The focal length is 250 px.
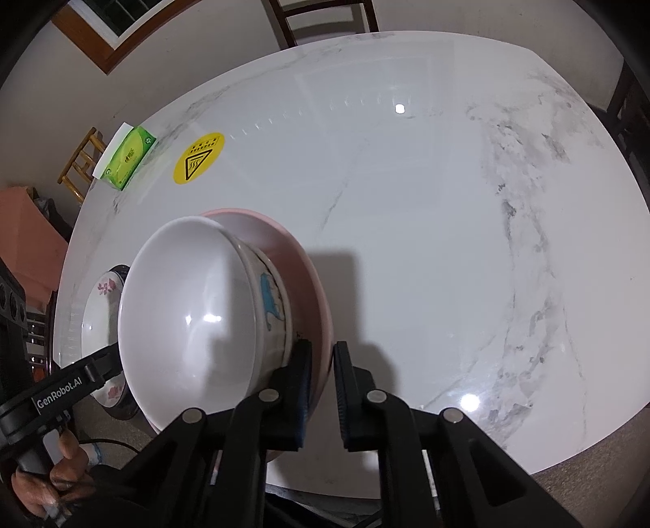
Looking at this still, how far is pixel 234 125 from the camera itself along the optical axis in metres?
0.299

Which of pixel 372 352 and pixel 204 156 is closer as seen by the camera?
pixel 372 352

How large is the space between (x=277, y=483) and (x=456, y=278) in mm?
225

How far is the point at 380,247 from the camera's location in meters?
0.190

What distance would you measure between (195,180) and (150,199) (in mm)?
108

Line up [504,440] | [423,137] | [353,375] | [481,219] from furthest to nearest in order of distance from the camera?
[423,137], [481,219], [504,440], [353,375]

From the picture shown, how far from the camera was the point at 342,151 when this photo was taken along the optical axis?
0.228m

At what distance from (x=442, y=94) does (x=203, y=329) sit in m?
0.357

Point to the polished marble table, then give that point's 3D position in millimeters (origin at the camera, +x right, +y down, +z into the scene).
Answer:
(427, 211), at (88, -57, 187)

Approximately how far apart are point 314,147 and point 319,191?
0.063m

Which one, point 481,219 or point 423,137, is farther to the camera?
point 423,137

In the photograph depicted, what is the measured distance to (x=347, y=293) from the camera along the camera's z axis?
0.188 meters

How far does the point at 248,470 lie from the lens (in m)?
0.045

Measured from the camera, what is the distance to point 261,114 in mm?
288

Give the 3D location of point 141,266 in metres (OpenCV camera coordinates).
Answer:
(-0.111, -0.009, 0.125)

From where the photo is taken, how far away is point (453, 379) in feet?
0.490

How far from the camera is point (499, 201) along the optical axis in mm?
170

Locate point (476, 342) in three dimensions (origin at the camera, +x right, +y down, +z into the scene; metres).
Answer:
(0.113, 0.045, 0.151)
